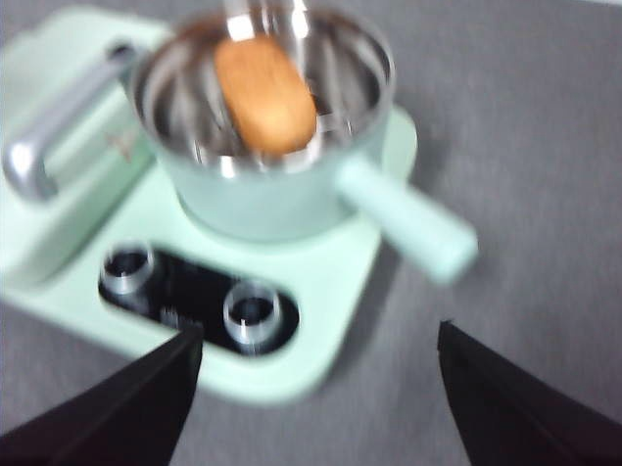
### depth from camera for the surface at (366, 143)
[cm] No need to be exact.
approx. 25 cm

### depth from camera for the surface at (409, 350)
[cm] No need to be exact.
approx. 31 cm

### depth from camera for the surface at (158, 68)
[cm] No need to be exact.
approx. 28 cm

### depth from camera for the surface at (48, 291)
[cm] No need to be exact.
approx. 29 cm

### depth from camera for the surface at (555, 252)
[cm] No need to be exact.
approx. 34 cm

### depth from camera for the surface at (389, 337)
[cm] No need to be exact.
approx. 31 cm

